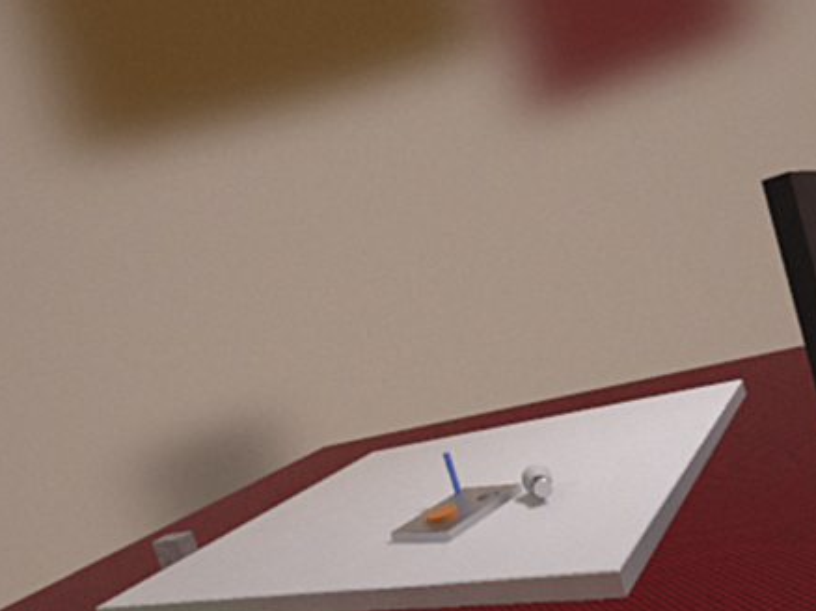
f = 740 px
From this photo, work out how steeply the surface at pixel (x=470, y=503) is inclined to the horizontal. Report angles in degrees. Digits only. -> 2
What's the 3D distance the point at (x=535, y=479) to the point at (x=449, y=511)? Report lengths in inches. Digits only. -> 4.8
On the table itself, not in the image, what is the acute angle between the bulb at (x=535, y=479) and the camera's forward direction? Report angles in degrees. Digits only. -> 1
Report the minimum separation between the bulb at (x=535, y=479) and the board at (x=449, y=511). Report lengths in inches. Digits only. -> 0.8
